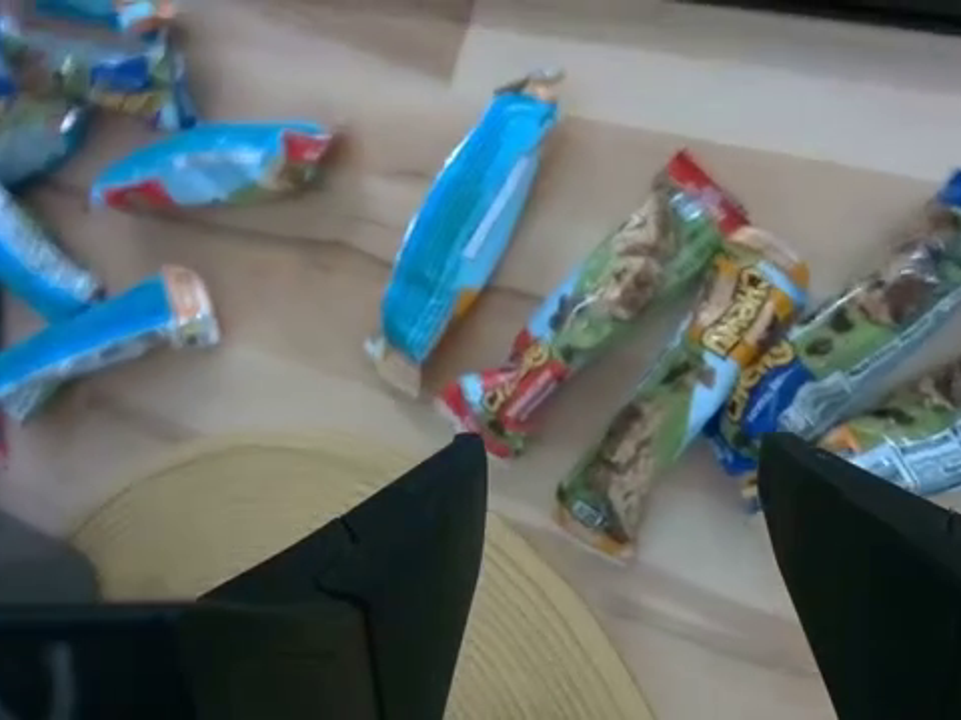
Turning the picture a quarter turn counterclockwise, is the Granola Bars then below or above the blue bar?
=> above
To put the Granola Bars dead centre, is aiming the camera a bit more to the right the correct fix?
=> yes
